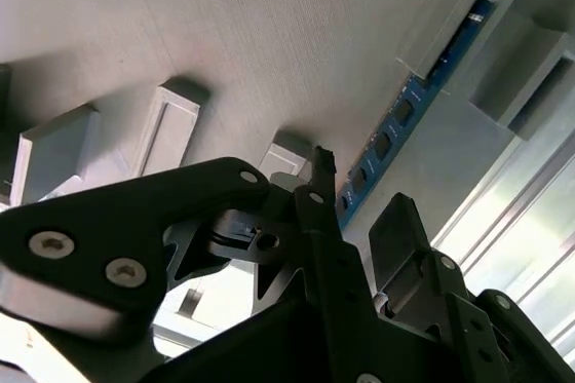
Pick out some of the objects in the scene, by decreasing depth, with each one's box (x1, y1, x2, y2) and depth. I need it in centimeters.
1. gray rectangular slot block: [259, 130, 312, 180], 16.4 cm
2. gray rectangular slot block: [131, 80, 208, 177], 15.7 cm
3. gray rectangular slot block: [9, 106, 100, 205], 14.7 cm

